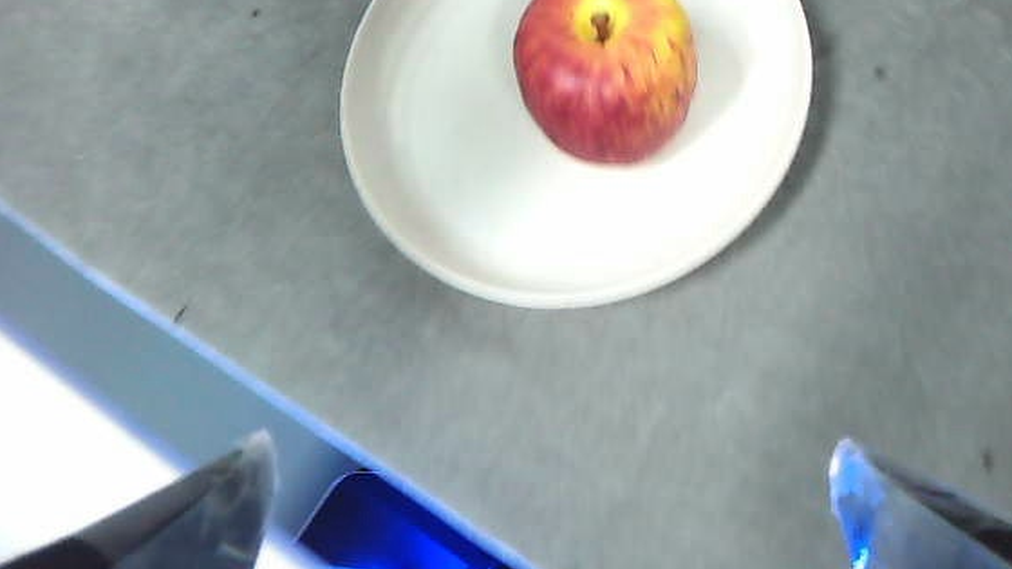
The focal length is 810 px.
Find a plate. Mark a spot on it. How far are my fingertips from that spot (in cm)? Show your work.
Where the fingertips would meet: pixel (559, 463), depth ≈ 13.4 cm
Plate: pixel (519, 223), depth ≈ 35.4 cm
Forward = object depth − fingertip depth = 35.4 − 13.4 = 22.0 cm
Right of the fingertips ≈ -1.8 cm
Down from the fingertips ≈ -6.2 cm
Total distance = √(forward² + right² + down²) = √(22.0² + (-1.8)² + (-6.2)²) = 22.9 cm
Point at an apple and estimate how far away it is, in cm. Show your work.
Position in the image: (604, 42)
Edges: (519, 82), (695, 47)
Apparent size = √((695 − 519)² + (82 − 47)²) = 179 px
Actual size ≈ 6.6 cm
Distance = focal length × actual size ÷ apparent size = 810 × 6.6 ÷ 179 = 29.9 cm
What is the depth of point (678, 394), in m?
0.33
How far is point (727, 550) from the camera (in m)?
0.31
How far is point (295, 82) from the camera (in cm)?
39.6
